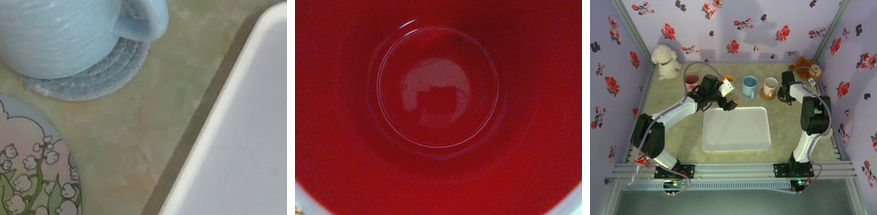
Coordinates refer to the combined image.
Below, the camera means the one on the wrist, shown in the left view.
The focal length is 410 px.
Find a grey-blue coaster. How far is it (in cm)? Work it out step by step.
Pixel: (94, 72)
Opposite edges: (42, 95), (148, 52)
Apparent size = √((148 - 42)² + (95 - 52)²) = 114 px
Physical size ≈ 8.2 cm
Depth = focal length · physical size / apparent size = 410 · 8.2 / 114 = 29.5 cm
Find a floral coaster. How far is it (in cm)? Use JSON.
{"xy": [26, 212], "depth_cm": 25.5}
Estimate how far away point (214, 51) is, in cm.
30.1
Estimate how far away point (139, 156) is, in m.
0.269
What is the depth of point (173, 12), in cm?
31.9
